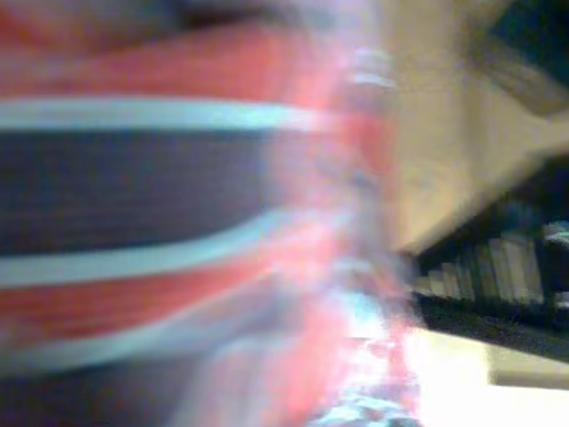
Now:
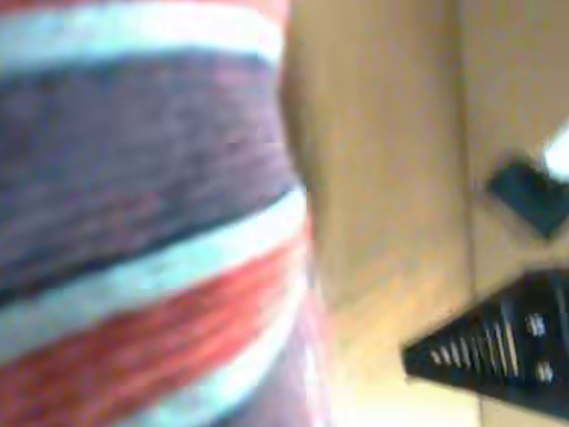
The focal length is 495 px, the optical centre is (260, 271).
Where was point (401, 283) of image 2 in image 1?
[419, 195]
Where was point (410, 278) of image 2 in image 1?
[428, 190]
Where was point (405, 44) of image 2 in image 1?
out of view
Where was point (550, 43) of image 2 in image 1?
out of view
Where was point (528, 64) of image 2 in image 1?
out of view
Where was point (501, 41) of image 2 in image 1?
out of view
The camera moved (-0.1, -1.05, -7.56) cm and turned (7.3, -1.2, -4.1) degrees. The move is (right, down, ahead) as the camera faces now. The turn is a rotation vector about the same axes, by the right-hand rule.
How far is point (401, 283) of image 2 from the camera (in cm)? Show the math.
Match in image 1: (419, 195)
Lens distortion: small
Without the rotation = (419, 195) rotated by (-7.3, 1.2, 4.1) degrees = (432, 270)
Parallax in x = 432 − 401 = 31 px
Pixels from centre = 432 − 260 = 172 px
Depth = (focal length × move right − pixels from centre × move ahead) / parallax = (495 × (-0.1) − 172 × (-7.56)) / 31 = (-49.5 − (-1300.32)) / 31 = 1250.82 / 31 = 40.3 cm
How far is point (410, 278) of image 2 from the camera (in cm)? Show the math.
Match in image 1: (428, 190)
Lens distortion: small
Without the rotation = (428, 190) rotated by (-7.3, 1.2, 4.1) degrees = (441, 266)
Parallax in x = 441 − 410 = 31 px
Pixels from centre = 441 − 260 = 181 px
Depth = (focal length × move right − pixels from centre × move ahead) / parallax = (495 × (-0.1) − 181 × (-7.56)) / 31 = (-49.5 − (-1368.36)) / 31 = 1318.86 / 31 = 42.5 cm
